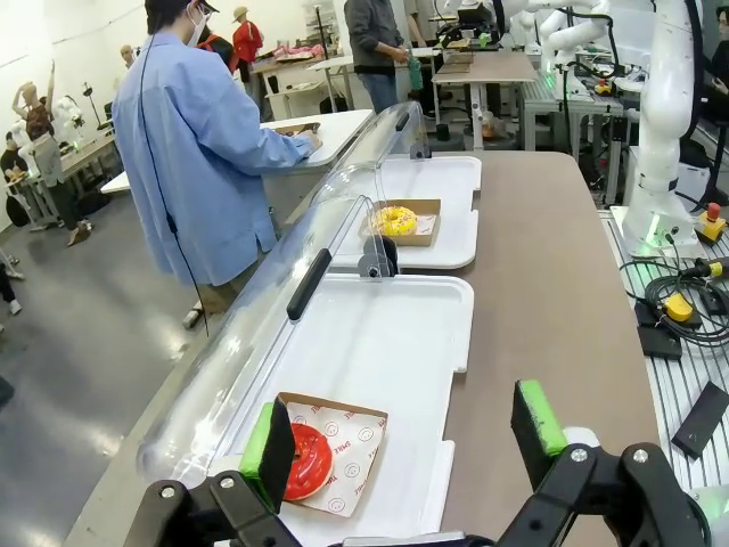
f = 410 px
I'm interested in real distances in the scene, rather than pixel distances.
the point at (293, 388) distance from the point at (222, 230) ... 22.4 inches.
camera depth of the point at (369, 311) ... 24.8 inches.
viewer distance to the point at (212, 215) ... 36.6 inches.
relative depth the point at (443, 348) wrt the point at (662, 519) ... 19.7 inches.
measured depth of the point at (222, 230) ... 37.8 inches.
